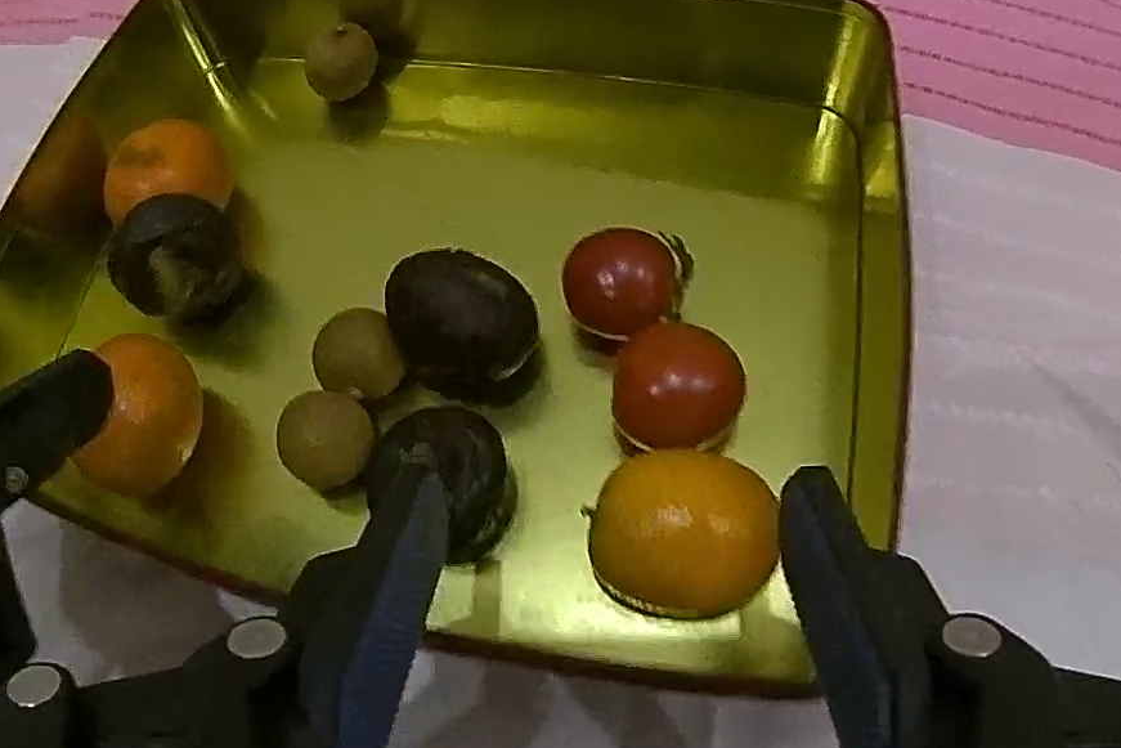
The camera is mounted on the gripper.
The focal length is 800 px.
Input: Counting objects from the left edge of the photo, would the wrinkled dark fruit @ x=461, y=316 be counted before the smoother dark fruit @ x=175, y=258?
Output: No.
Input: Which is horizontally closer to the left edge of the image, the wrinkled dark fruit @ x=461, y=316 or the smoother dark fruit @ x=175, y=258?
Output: The smoother dark fruit.
